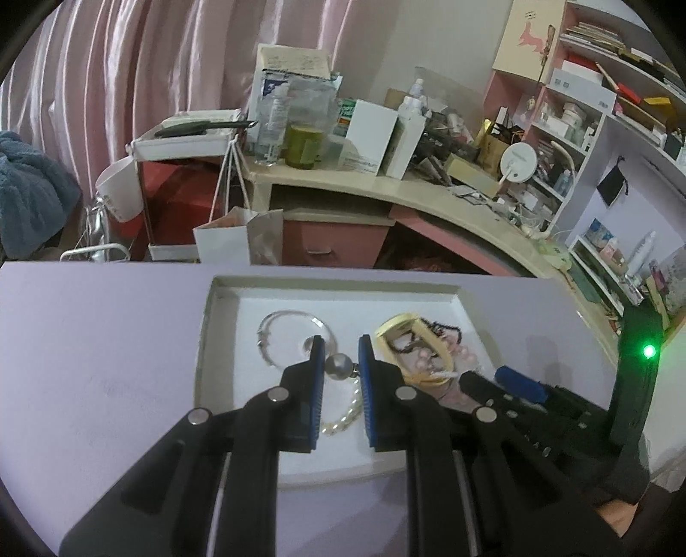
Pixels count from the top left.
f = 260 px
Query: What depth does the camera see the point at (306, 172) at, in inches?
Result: Approx. 21.9 inches
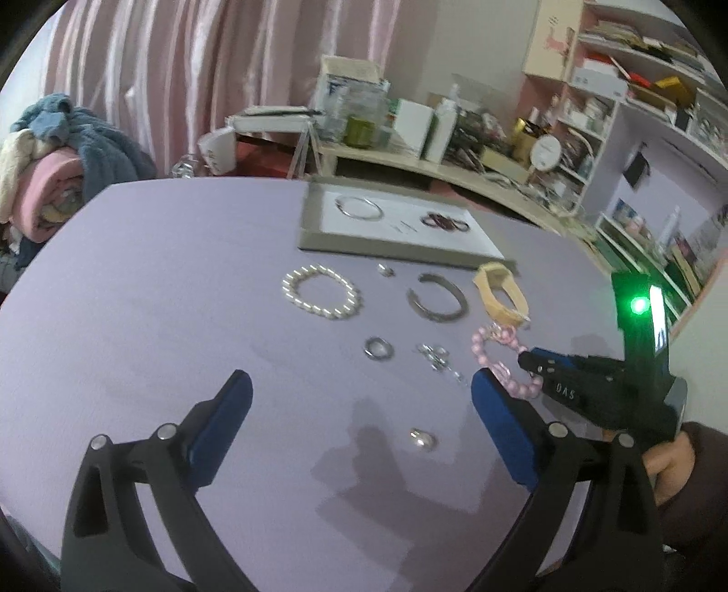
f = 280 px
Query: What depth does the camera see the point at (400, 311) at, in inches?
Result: Approx. 10.7 inches
